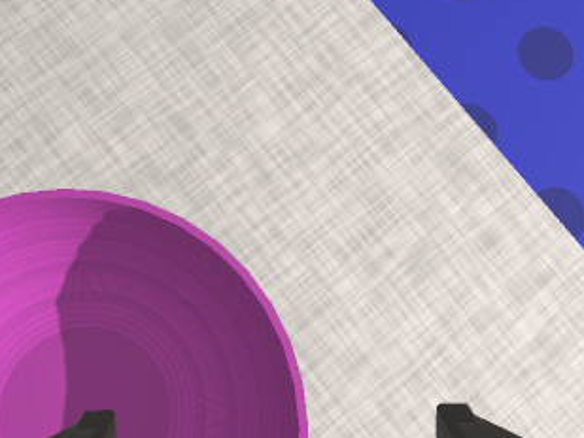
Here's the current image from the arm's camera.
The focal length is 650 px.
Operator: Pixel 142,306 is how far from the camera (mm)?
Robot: 252
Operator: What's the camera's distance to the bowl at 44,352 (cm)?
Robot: 24.8
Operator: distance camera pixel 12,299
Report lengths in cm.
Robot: 24.3
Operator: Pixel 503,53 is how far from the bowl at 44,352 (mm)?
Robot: 231
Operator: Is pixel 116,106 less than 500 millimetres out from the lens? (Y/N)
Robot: Y
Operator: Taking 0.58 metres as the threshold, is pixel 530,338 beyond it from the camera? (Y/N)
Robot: N
